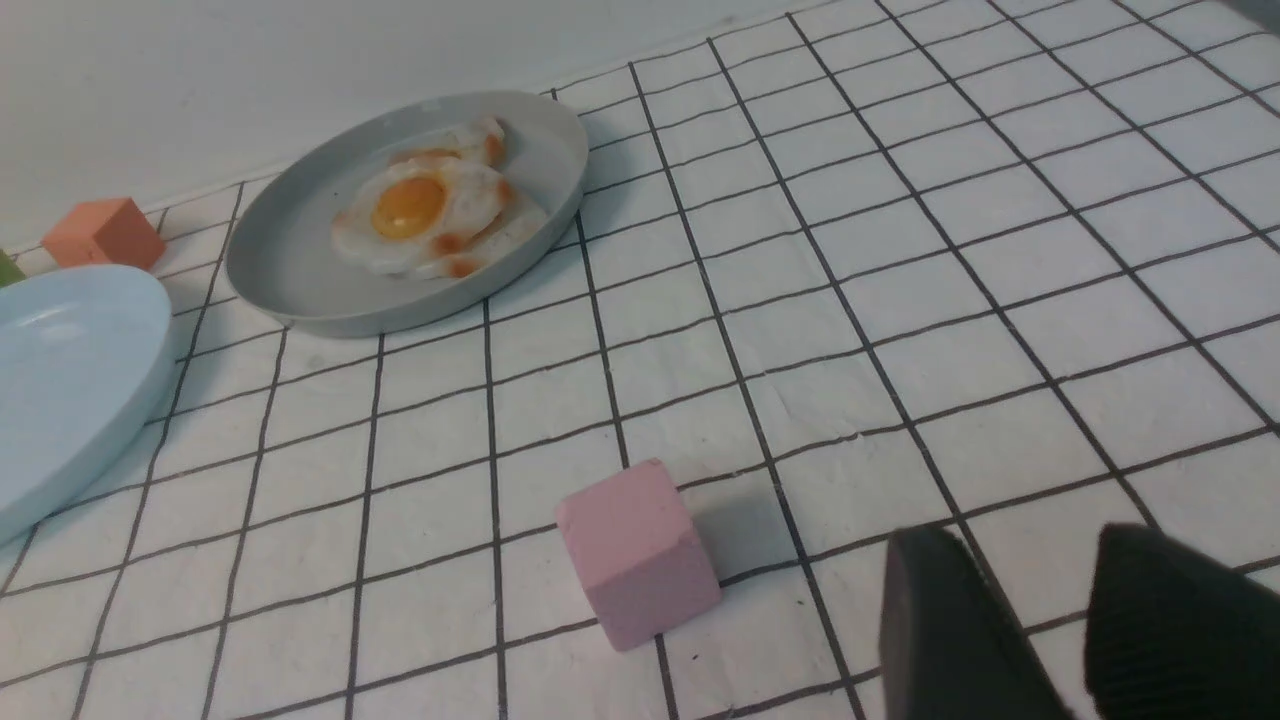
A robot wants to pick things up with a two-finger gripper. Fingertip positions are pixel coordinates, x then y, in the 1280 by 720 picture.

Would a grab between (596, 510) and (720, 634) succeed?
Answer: Yes

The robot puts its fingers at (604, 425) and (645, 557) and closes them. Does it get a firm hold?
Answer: No

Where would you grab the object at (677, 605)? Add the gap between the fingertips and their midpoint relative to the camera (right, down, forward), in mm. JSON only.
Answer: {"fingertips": [[558, 611], [733, 532]], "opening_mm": 58, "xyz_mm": [-4, 59, 273]}

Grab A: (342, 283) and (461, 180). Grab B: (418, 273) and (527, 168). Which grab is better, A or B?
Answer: A

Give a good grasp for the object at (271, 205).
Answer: [[330, 378], [360, 299]]

